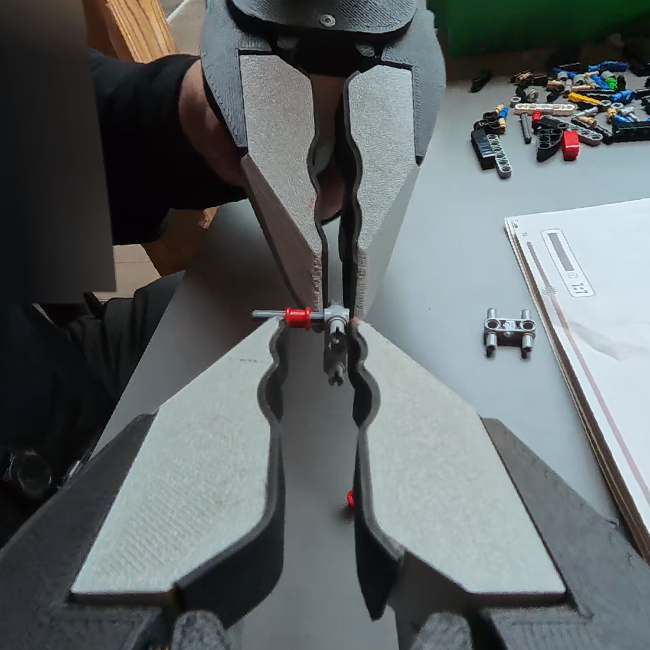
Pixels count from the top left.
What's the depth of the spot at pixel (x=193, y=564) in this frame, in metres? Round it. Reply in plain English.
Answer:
The camera is separated from the spot at pixel (x=193, y=564) by 0.06 metres.
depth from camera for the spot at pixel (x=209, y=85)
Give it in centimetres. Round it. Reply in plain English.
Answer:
Seen from the camera, the spot at pixel (x=209, y=85) lies at a depth of 17 centimetres.
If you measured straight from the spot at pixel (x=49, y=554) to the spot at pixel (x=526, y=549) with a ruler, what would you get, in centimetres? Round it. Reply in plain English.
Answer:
Going straight from the spot at pixel (x=49, y=554) to the spot at pixel (x=526, y=549) covers 7 centimetres.
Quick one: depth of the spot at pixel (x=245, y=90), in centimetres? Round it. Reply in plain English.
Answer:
The camera is separated from the spot at pixel (x=245, y=90) by 17 centimetres.
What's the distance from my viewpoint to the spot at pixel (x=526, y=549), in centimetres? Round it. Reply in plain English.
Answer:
The estimated depth of the spot at pixel (x=526, y=549) from the camera is 7 centimetres.
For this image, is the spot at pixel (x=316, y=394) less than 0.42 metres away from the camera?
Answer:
Yes.
